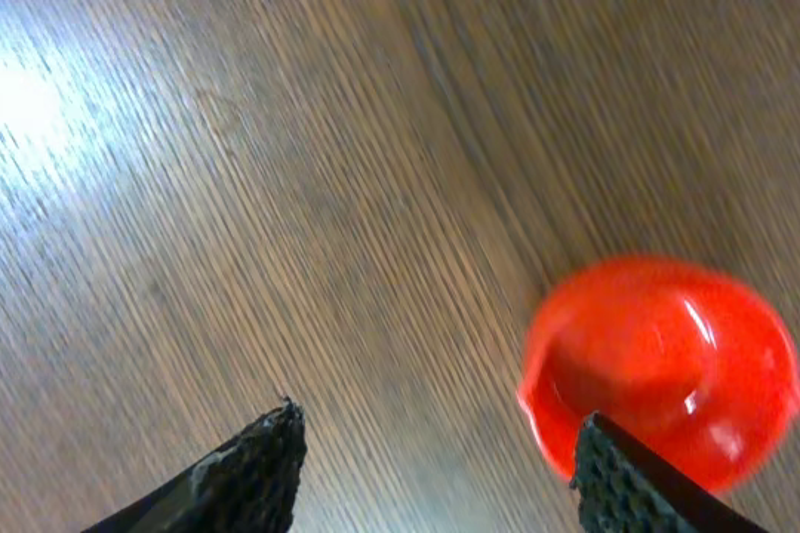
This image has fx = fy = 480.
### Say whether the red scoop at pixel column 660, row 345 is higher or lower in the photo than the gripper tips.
In the photo, the red scoop at pixel column 660, row 345 appears higher than the gripper tips.

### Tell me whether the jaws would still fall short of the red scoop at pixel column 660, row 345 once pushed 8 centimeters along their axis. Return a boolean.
False

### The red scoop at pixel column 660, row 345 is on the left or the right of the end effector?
The red scoop at pixel column 660, row 345? right.

